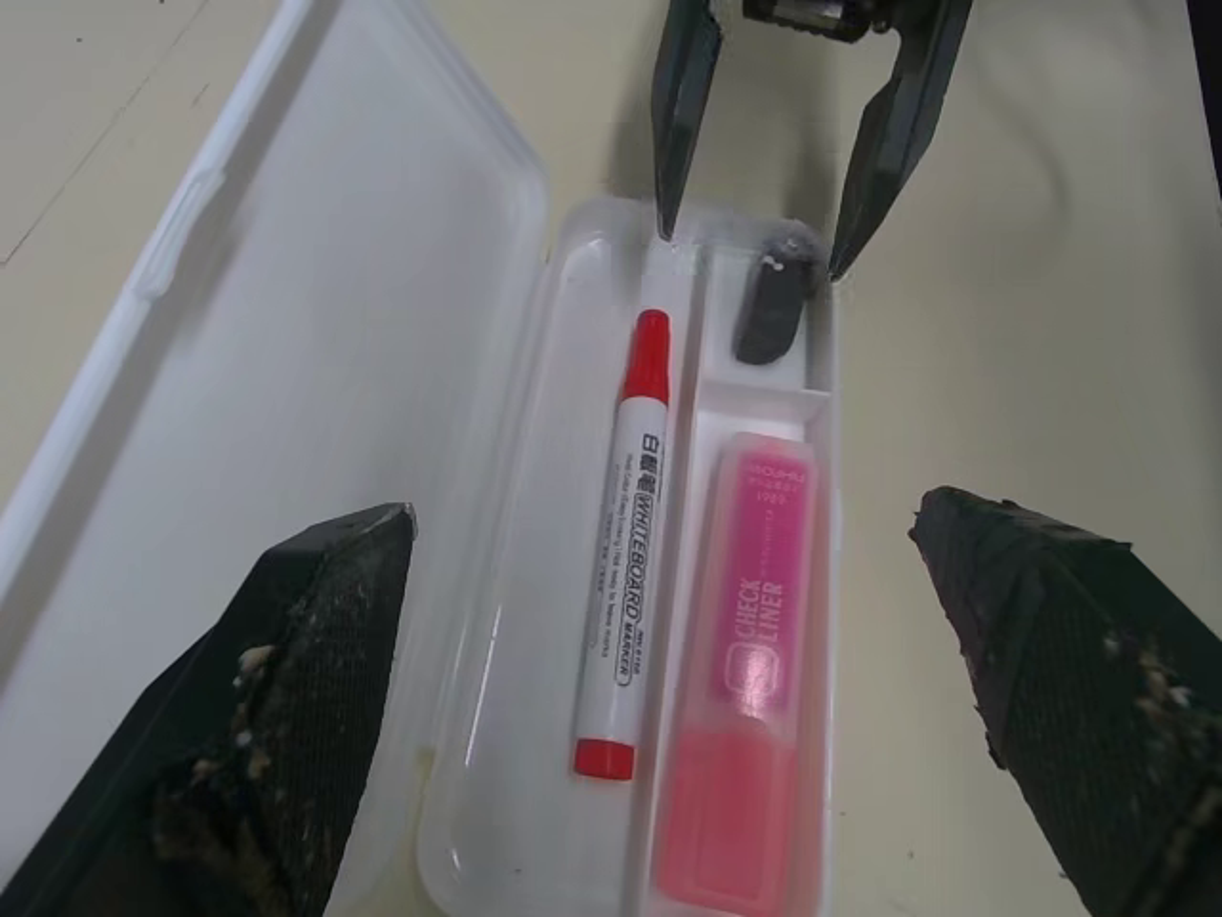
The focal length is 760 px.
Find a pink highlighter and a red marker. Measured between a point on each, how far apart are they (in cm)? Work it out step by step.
Pink highlighter: at (747, 736), depth: about 16.7 cm
Red marker: at (625, 541), depth: about 18.6 cm
Offset in the image plane: about 5.0 cm
Depth offset = 18.6 - 16.7 = 1.9 cm
Total distance = sqrt(offset in the image plane^2 + depth offset^2) = sqrt(5.0^2 + 1.9^2) = 5.3 cm
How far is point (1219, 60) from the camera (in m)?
0.29
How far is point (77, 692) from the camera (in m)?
0.11
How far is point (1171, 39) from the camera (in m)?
0.29
